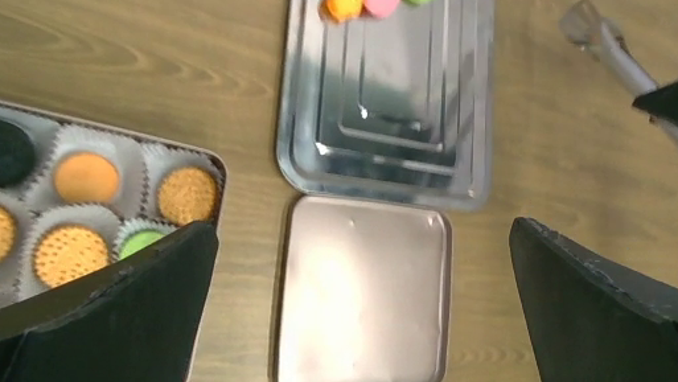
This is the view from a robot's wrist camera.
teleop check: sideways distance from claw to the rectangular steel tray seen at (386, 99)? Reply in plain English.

With respect to the gripper tips, the lateral displacement of the rectangular steel tray seen at (386, 99) is 2.4 cm to the right.

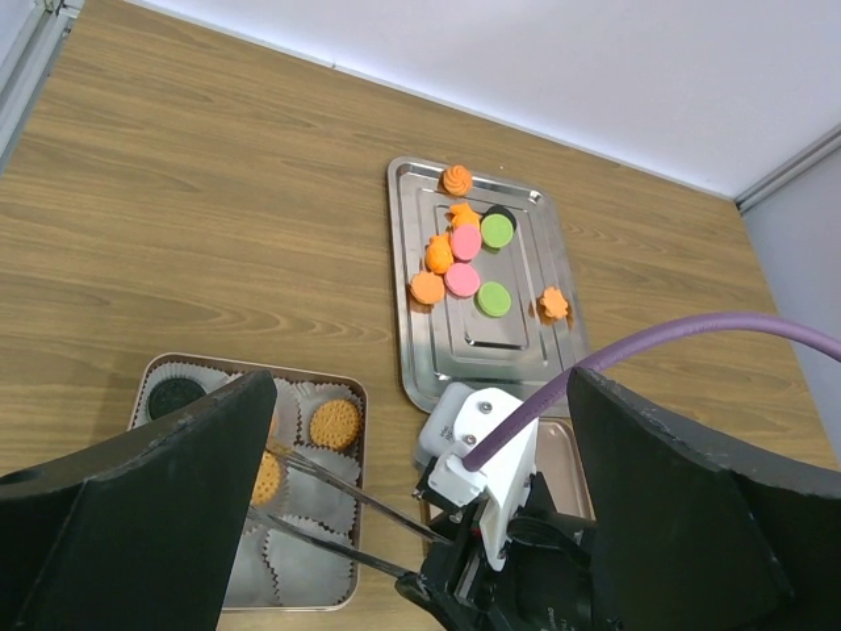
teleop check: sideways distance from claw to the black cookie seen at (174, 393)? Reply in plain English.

With respect to the gripper tips, the lateral displacement of the black cookie seen at (174, 393) is 20.4 cm to the left.

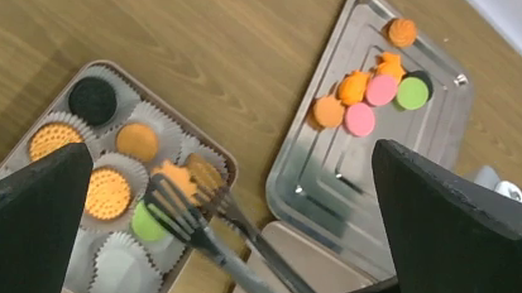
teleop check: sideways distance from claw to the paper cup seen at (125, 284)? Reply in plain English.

With respect to the gripper tips, the lateral displacement of the paper cup seen at (125, 284) is 9.9 cm to the left.

